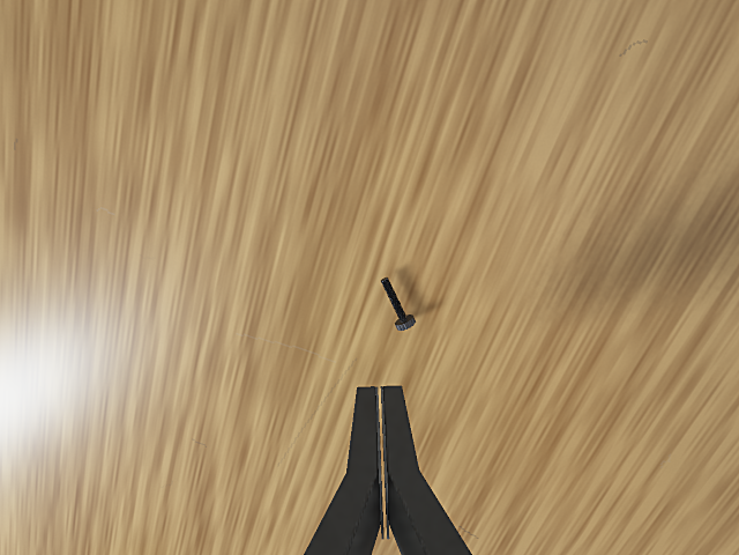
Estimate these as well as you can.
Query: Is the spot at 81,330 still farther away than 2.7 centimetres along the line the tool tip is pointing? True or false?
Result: true
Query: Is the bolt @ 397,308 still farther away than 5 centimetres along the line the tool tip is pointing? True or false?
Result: false
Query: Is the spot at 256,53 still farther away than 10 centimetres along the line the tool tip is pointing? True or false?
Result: false
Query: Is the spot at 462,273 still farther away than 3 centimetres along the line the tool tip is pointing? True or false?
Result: true
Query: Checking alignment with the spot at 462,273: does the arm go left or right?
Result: right
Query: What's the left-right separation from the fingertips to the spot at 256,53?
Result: left 3.7 centimetres
